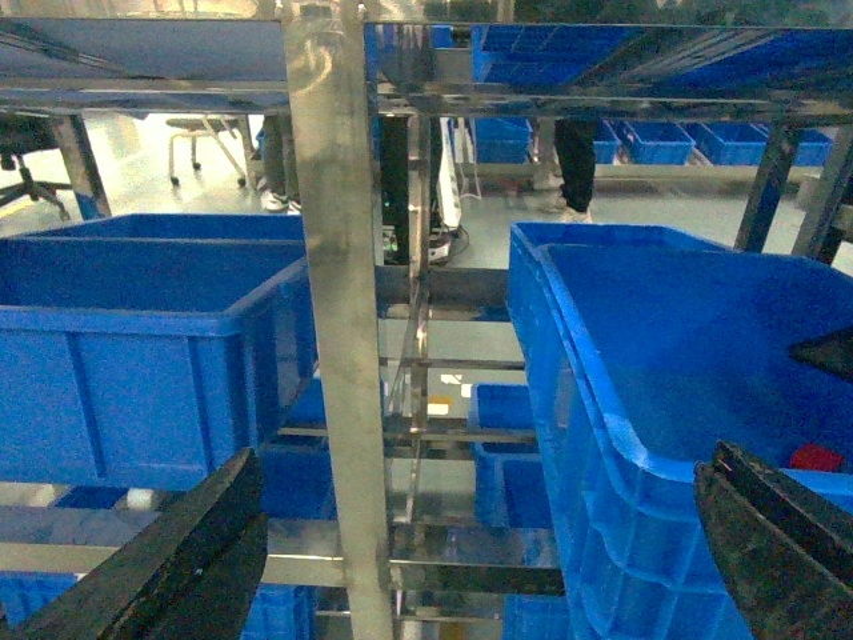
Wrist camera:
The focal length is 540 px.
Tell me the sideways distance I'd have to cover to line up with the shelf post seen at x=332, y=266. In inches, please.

left 2.7in

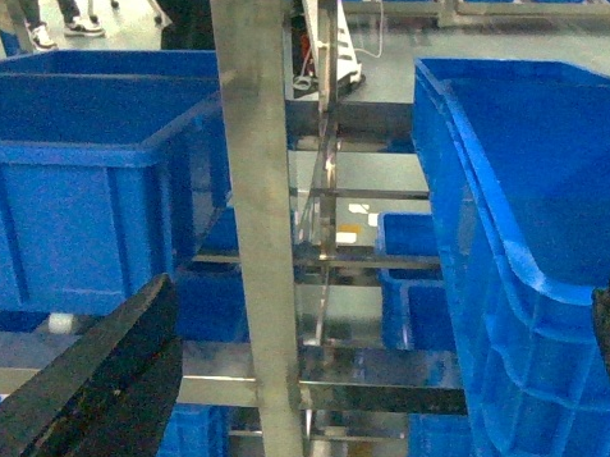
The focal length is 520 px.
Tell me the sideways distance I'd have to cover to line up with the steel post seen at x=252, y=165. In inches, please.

left 2.7in

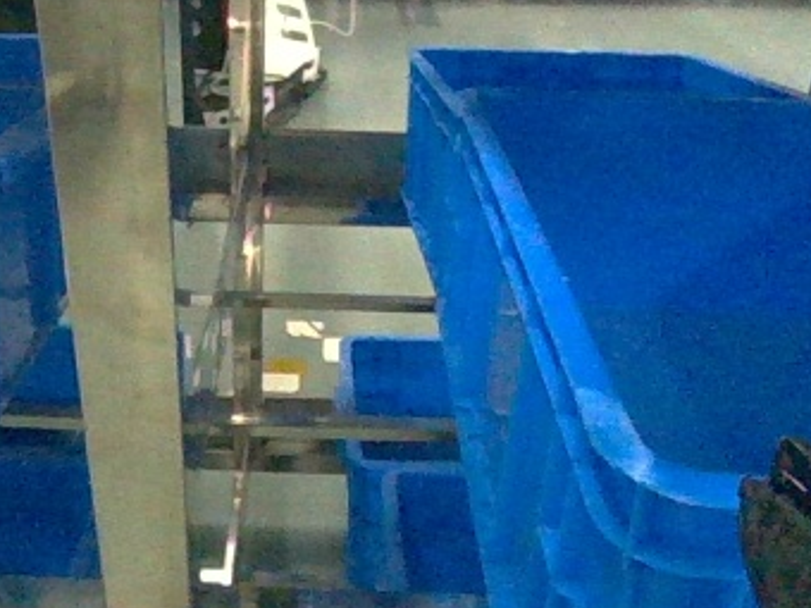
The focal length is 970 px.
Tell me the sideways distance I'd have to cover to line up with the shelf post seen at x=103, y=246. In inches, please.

left 2.7in

